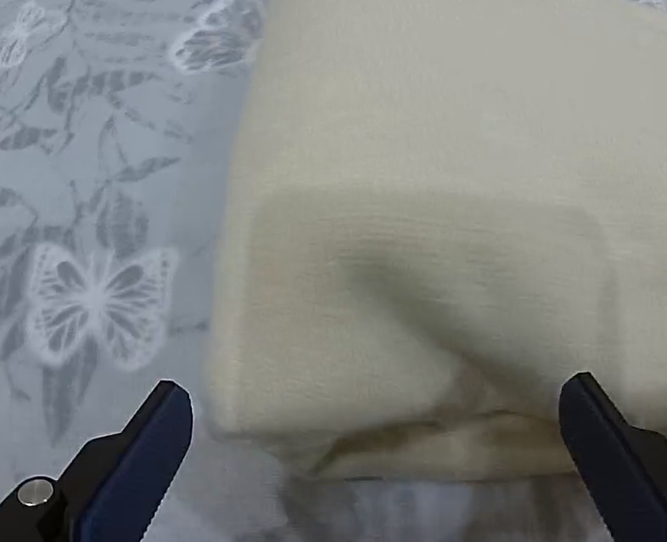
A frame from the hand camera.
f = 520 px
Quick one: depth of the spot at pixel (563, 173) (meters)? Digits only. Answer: 0.136
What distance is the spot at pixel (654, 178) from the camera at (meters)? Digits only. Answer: 0.138
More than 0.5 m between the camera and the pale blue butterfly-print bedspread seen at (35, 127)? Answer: no
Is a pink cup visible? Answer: no
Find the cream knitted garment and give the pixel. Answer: (484, 201)
